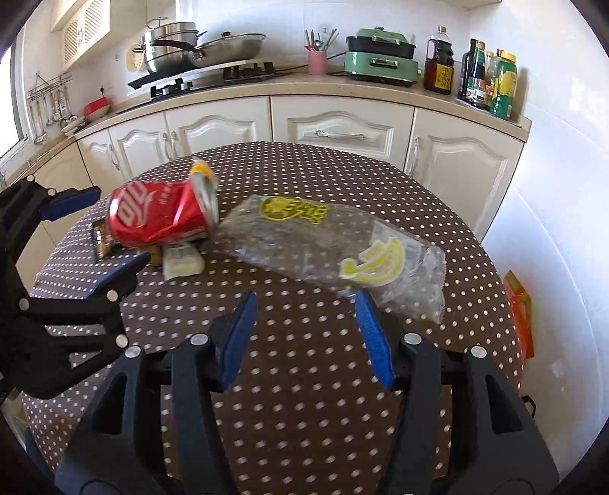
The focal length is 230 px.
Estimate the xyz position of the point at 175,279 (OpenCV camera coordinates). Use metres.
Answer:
(-0.111, 0.038, 0.175)

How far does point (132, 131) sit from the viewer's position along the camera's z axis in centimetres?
70.7

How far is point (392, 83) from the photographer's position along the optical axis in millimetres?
594

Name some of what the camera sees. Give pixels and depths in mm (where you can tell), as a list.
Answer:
- clear plastic bag [331,243]
- crushed red can [160,217]: 168 mm
- orange box [519,316]
- white packet [182,262]: 179 mm
- green appliance [380,57]: 530 mm
- counter [342,91]: 534 mm

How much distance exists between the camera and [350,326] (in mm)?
146

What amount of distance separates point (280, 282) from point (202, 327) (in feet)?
0.223

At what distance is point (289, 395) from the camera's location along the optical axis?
0.368 ft

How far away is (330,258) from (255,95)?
0.609 meters

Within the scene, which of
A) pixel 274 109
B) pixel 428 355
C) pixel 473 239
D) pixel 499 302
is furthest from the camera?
pixel 274 109

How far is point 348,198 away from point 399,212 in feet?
0.190

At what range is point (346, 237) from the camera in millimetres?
173

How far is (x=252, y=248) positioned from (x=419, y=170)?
63.8 centimetres

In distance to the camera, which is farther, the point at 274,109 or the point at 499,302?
the point at 274,109

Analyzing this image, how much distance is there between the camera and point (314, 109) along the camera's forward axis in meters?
0.586

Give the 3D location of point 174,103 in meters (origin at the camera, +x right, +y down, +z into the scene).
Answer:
(-0.448, -0.443, 0.612)

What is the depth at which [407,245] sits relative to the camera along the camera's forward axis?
17.4cm

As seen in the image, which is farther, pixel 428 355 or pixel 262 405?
pixel 262 405

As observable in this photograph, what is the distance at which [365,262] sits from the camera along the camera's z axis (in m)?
0.160
